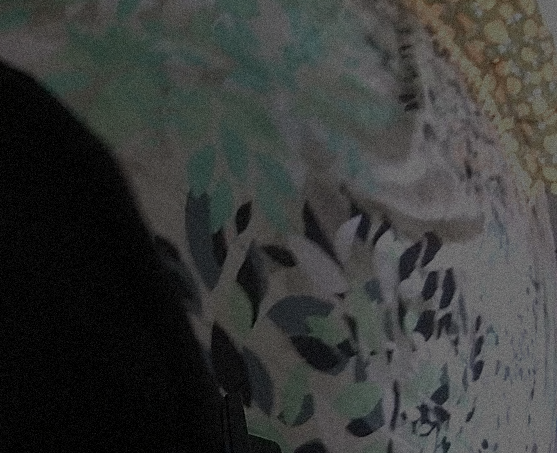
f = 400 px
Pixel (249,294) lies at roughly 21.1 centimeters from the camera.
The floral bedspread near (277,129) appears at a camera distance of 26.7 centimeters.
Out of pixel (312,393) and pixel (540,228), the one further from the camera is pixel (540,228).
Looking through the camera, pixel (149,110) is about 20.0 centimeters away.
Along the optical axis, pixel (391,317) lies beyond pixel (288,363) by 8.7 centimeters.
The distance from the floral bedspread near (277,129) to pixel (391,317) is 16.4 centimeters.
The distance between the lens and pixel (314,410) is 21.7 centimeters.
